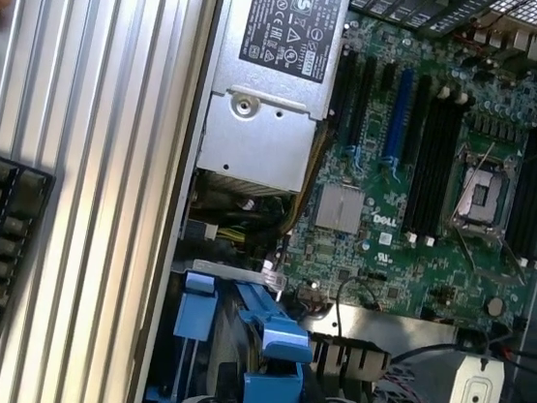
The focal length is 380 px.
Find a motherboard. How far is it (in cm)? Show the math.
Position in the image: (425, 208)
Edges: (402, 315), (461, 36)
Apparent size = sqrt((461 - 402)^2 + (315 - 36)^2) = 285 px
Physical size ≈ 28.9 cm
Depth = focal length * physical size / apparent size = 380 * 28.9 / 285 = 38.5 cm
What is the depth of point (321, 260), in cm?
37.5
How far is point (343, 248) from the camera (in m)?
0.378
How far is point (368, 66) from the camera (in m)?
0.366
